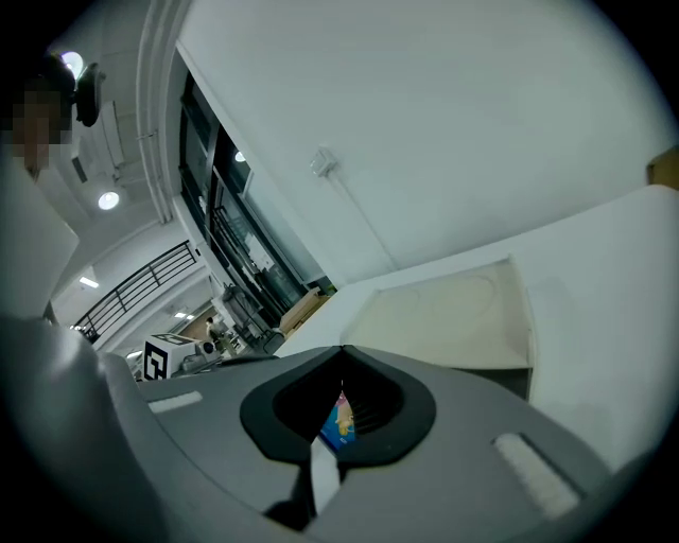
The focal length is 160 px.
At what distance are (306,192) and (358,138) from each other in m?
0.32

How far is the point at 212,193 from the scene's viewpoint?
1.74 meters

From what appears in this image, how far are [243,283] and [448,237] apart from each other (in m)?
3.22

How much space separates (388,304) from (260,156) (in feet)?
2.97

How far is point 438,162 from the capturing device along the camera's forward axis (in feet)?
1.21

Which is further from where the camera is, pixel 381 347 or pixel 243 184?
pixel 243 184

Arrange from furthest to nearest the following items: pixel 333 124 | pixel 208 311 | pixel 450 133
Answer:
pixel 208 311 → pixel 333 124 → pixel 450 133

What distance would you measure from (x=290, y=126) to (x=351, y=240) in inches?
21.61

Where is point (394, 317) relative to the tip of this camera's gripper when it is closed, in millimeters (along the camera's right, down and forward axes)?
(76, 19, 118)

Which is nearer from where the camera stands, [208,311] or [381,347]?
[381,347]

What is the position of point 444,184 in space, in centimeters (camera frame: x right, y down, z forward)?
(27.9, -24.1, 39.2)

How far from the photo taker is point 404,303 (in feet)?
0.77

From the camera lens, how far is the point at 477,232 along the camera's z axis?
1.324 feet

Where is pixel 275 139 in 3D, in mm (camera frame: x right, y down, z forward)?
(-320, -579, 581)

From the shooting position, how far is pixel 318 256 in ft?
2.66

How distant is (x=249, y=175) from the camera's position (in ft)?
4.21

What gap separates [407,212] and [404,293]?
13.62 inches

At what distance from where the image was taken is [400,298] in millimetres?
252

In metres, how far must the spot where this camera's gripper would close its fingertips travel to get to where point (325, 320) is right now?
0.49

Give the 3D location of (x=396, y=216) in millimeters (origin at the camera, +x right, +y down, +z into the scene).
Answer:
(170, -175, 527)

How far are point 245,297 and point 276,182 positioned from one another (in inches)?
106.93

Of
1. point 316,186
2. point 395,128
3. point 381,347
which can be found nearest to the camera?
point 381,347

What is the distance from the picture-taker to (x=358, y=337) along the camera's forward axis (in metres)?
0.24

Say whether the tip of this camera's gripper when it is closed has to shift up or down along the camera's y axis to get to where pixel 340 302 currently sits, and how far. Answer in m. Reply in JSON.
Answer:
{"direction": "down", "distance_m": 0.087}

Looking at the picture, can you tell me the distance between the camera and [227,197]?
165.6 centimetres

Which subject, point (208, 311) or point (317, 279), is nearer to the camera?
point (317, 279)

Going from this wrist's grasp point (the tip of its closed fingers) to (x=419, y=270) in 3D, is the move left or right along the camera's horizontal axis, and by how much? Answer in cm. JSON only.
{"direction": "right", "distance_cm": 22.3}
